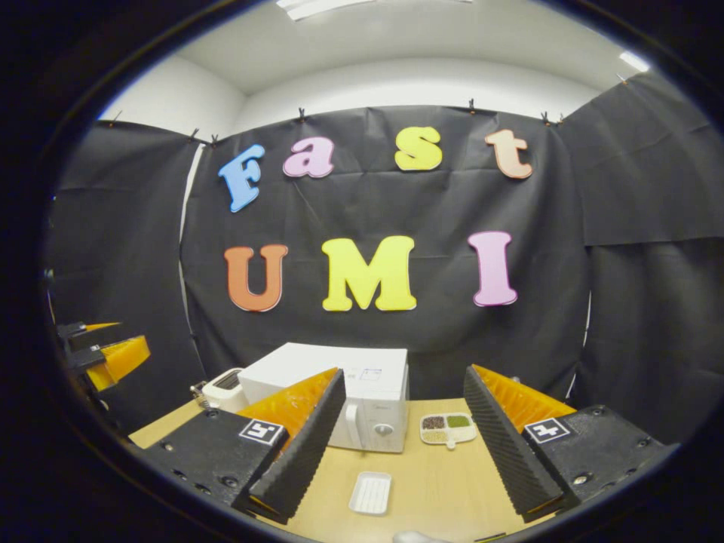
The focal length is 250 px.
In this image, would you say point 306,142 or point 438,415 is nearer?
point 438,415

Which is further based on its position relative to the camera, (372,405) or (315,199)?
(315,199)

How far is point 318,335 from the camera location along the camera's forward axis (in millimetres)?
926

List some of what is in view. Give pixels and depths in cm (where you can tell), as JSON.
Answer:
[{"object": "white rectangular tray", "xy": [371, 492]}, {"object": "microwave", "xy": [378, 410], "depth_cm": 42.3}]

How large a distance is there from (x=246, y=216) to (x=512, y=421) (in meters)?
1.038

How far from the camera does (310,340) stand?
92.4cm

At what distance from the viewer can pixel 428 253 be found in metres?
0.864

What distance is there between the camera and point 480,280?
0.802 metres

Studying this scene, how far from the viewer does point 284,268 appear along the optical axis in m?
0.924

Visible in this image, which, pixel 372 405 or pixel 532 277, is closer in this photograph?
pixel 372 405

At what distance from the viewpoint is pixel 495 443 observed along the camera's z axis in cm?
6.4

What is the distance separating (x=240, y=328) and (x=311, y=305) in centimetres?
32.6

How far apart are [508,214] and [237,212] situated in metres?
1.073

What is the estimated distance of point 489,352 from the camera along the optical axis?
78.8 cm

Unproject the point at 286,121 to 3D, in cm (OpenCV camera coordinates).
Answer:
(-39.3, -79.7, 90.6)

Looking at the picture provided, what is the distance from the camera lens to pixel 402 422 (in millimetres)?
428

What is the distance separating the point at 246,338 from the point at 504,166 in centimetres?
133.1

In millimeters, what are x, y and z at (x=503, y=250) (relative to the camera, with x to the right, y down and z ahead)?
(516, -94, 782)
